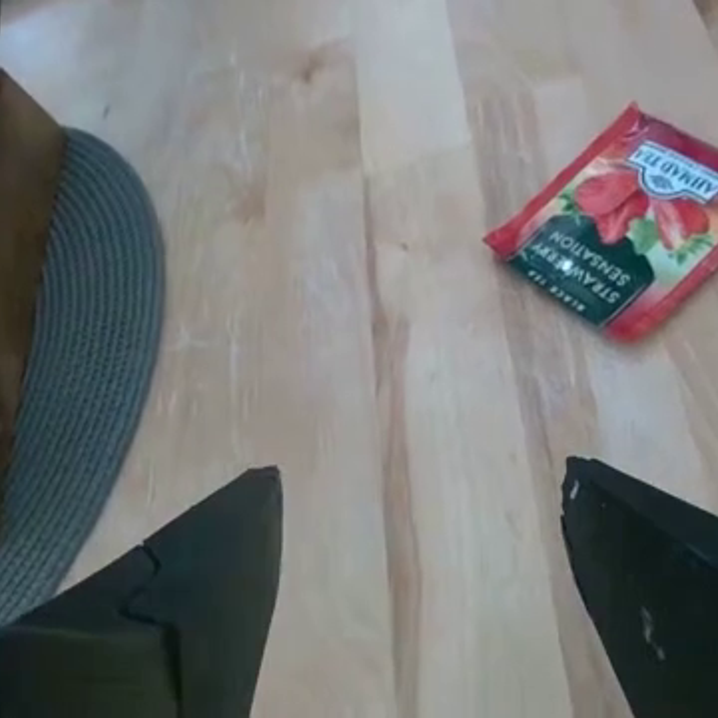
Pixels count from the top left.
The camera sees the red tea sachet near <635, 216> at a depth of 21.5 cm.
Measured across, the red tea sachet near <635, 216> comes to 7.4 cm.
